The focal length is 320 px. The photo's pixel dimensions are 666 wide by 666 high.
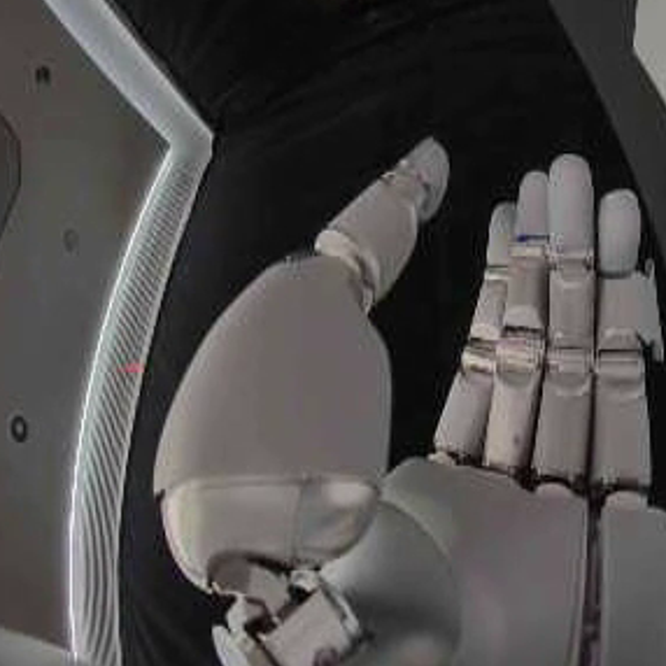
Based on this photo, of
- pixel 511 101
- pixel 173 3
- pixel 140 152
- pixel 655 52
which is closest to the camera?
pixel 655 52

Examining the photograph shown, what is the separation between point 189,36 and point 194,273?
866mm

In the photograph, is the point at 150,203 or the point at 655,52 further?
the point at 150,203

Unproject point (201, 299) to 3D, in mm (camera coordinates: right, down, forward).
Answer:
(-578, -104, 1365)

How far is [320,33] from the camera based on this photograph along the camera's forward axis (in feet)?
3.755

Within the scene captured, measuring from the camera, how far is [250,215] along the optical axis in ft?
4.216

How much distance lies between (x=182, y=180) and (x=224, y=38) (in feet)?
2.170

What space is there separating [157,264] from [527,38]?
1812 mm

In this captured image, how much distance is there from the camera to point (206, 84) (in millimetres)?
1417

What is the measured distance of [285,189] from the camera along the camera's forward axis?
1.185 meters

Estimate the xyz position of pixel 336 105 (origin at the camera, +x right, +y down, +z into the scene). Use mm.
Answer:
(-16, -701, 1125)

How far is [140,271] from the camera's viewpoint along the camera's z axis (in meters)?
1.512

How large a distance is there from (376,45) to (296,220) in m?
0.674

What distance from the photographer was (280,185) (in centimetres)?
121.0

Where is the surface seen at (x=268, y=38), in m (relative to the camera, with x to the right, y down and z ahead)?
(-0.347, -1.009, 1.177)

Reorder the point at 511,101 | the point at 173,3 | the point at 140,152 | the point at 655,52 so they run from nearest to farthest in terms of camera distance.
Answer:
the point at 655,52
the point at 511,101
the point at 173,3
the point at 140,152

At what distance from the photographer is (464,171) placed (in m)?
0.739

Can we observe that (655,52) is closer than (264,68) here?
Yes

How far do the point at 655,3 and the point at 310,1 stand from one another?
51.25 inches

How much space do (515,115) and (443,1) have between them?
1.843 feet

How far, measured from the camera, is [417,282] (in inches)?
27.26

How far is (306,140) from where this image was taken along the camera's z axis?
1183 millimetres
